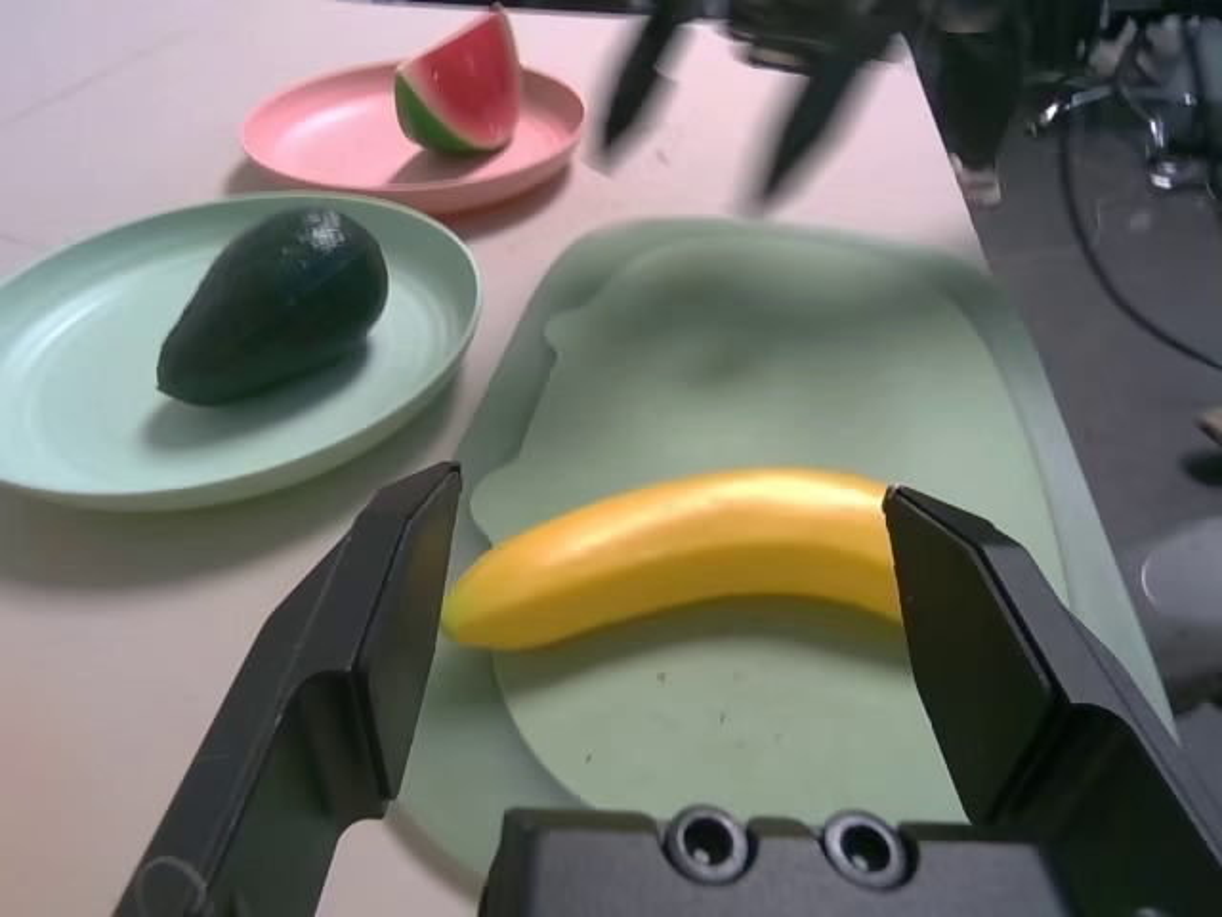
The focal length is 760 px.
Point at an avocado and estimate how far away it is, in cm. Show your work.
Position in the image: (291, 300)
Edges: (163, 346), (382, 257)
Size in pixels = sqrt((382 - 163)^2 + (346 - 257)^2) = 236 px
Physical size ≈ 8.2 cm
Distance = focal length * physical size / size in pixels = 760 * 8.2 / 236 = 26.4 cm
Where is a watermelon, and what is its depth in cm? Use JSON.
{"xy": [461, 90], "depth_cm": 40.0}
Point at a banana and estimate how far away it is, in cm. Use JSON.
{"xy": [642, 553], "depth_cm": 20.3}
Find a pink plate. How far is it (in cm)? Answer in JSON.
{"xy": [329, 132], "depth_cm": 46.2}
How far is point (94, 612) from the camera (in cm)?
22.9
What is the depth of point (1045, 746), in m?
0.08
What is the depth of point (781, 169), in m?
0.28
